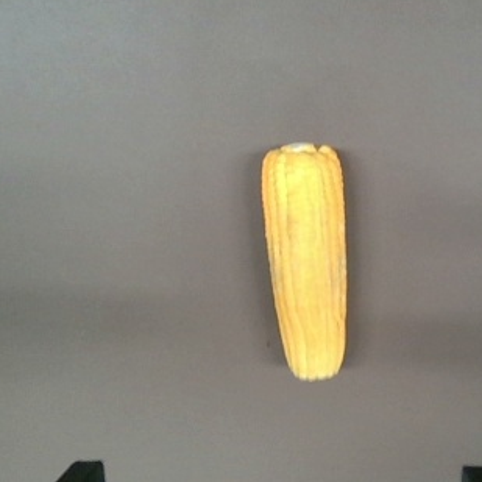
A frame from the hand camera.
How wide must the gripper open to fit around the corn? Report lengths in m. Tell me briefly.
Something like 0.047m.
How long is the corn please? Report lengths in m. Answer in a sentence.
It measures roughly 0.154m.
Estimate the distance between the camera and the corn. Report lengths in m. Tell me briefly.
Roughly 0.359m from the viewpoint.
